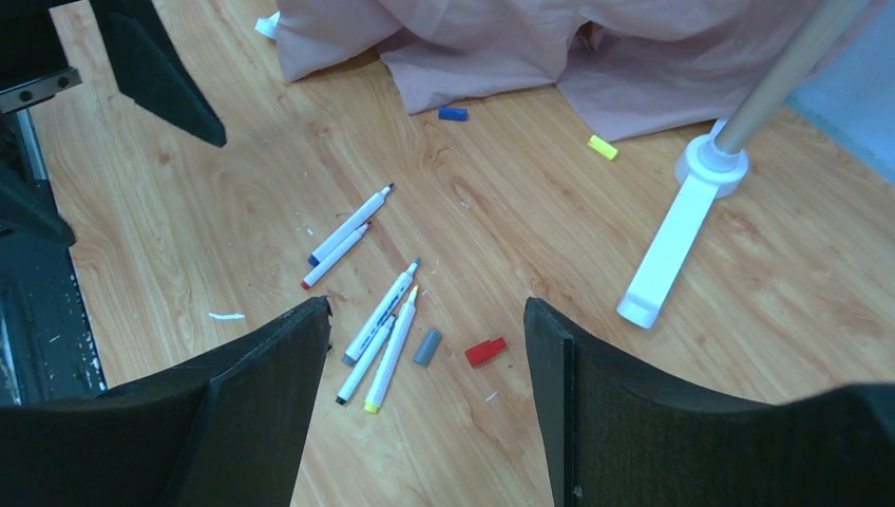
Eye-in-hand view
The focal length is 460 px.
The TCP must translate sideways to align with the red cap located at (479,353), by 35 millimeters right.
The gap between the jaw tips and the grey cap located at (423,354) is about 234 millimeters.
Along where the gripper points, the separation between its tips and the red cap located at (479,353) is 94 millimeters.
